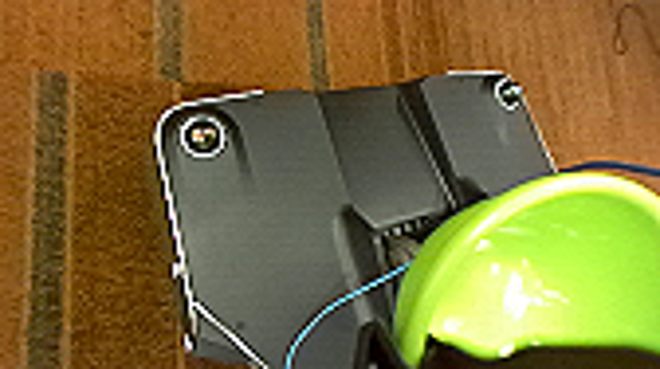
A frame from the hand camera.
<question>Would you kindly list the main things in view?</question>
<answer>Dark grey panel, lime-green rounded object, blue cables, striped brownish surface</answer>
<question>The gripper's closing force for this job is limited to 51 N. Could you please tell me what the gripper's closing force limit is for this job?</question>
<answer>51 N</answer>
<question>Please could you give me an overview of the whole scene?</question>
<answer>The view looks onto a brownish-orange surface with darker stripes on the left side. A dark grey panel-like object occupies the middle, and a glossy lime-green rounded object fills much of the lower right. Thin blue cables are visible near the green object.</answer>
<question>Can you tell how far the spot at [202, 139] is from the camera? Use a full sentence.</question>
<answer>From the viewpoint of this photo, the spot at [202, 139] is 44 centimeters away.</answer>
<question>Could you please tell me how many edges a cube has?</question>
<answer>A cube has twelve edges.</answer>
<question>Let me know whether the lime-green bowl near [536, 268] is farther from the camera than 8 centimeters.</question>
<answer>yes</answer>
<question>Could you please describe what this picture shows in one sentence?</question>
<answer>A dark grey panel-like object with round fittings near its corners lies on a brownish-orange striped surface, with a shiny lime-green rounded object in front of it.</answer>
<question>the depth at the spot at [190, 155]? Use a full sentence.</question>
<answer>In camera coordinates, the spot at [190, 155] has a depth of 44 centimeters.</answer>
